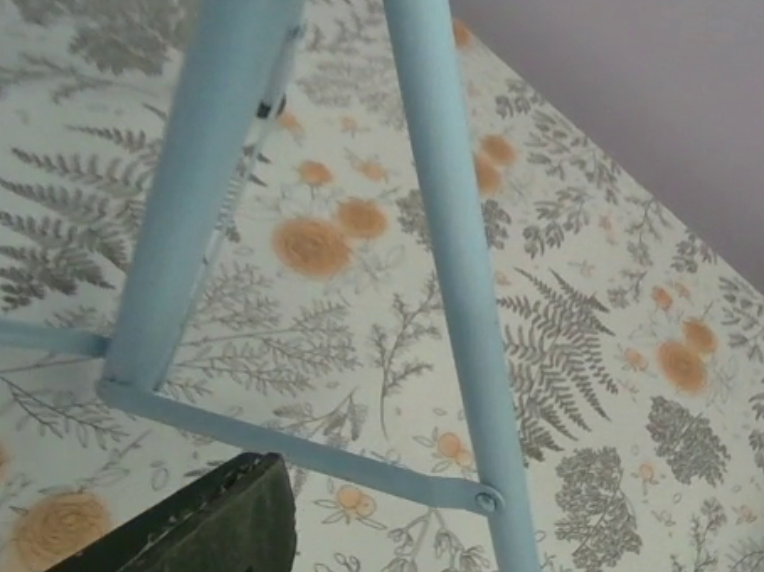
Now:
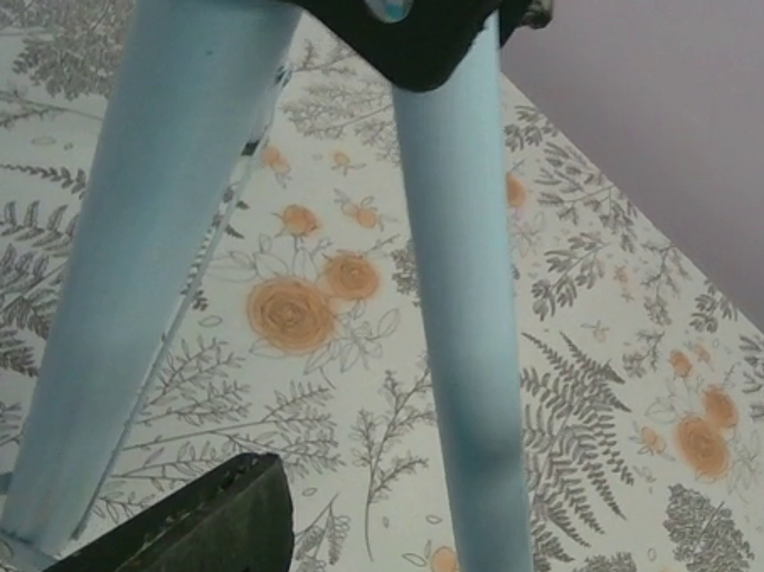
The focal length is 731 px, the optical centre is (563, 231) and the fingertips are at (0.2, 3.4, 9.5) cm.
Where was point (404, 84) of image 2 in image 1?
out of view
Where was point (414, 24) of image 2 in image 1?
out of view
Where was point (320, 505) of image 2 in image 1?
[341, 396]
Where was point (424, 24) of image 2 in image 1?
out of view
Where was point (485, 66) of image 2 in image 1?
out of view
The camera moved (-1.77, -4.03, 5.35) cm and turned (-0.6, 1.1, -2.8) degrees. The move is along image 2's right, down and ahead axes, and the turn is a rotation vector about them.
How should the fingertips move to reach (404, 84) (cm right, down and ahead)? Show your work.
Match in image 1: out of view, so can't triangulate
Depth by eye: about 8.7 cm
Right of the camera = (x - centre x) * depth / focal length = (404 - 563) * 8.7 / 731 = -1.9 cm
Down from the camera = (y - centre y) * depth / focal length = (84 - 231) * 8.7 / 731 = -1.7 cm
From the fingertips = (right, down, depth) - fingertips = (-1.9, -1.7, 8.7) - (0.2, 3.4, 9.5) = (-2.1, -5.1, -0.8) cm
Between the fingers? no
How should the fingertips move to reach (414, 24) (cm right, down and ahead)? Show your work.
Match in image 1: out of view, so can't triangulate
Depth by eye: about 8.3 cm
Right of the camera = (x - centre x) * depth / focal length = (414 - 563) * 8.3 / 731 = -1.7 cm
Down from the camera = (y - centre y) * depth / focal length = (24 - 231) * 8.3 / 731 = -2.4 cm
From the fingertips = (right, down, depth) - fingertips = (-1.7, -2.4, 8.3) - (0.2, 3.4, 9.5) = (-1.9, -5.8, -1.2) cm
Between the fingers? no
